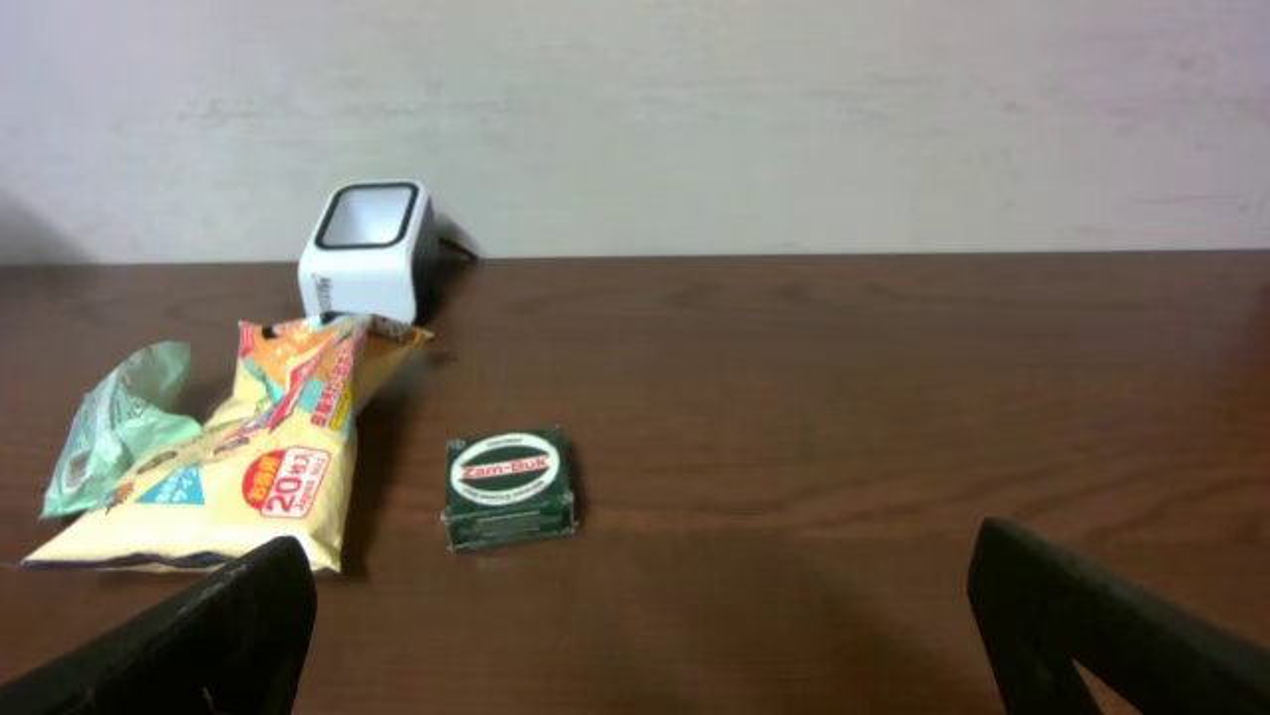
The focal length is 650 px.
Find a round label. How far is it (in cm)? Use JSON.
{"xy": [505, 469], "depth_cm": 32.6}
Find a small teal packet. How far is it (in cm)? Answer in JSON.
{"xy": [126, 426], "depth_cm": 34.5}
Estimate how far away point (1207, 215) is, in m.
0.56
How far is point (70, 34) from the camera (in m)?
0.54
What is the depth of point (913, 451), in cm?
35.9
